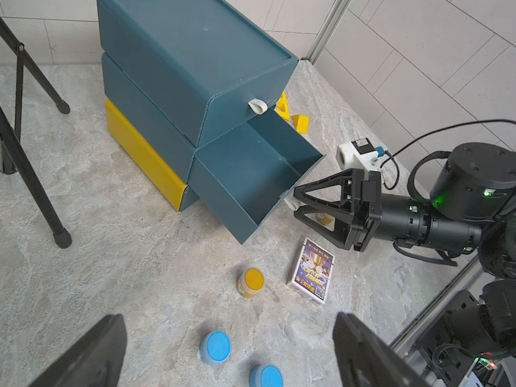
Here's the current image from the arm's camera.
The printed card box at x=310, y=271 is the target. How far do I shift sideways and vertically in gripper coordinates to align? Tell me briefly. You'd move 0.129 metres to the right and 0.234 metres down.
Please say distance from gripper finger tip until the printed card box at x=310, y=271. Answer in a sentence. The printed card box sits 0.364 metres from the gripper's fingertips.
